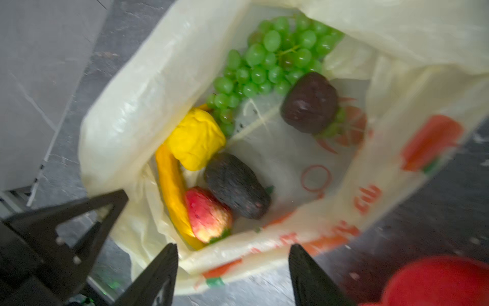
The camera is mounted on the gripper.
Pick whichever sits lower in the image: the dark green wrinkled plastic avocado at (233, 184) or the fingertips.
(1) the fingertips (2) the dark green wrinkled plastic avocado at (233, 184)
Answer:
1
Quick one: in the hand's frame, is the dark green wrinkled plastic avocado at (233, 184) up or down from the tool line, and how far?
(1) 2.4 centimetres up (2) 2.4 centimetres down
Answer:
2
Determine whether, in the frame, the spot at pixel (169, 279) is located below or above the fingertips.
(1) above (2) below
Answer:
2
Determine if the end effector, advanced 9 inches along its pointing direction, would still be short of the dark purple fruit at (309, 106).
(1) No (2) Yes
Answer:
1
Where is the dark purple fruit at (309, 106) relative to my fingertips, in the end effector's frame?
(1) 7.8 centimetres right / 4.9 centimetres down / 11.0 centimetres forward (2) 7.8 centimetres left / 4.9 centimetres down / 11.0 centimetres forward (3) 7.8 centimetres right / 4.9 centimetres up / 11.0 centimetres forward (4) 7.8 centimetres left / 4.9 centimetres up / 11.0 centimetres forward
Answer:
3
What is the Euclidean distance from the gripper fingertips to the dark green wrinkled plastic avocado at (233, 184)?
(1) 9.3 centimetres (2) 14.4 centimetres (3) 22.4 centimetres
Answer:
1
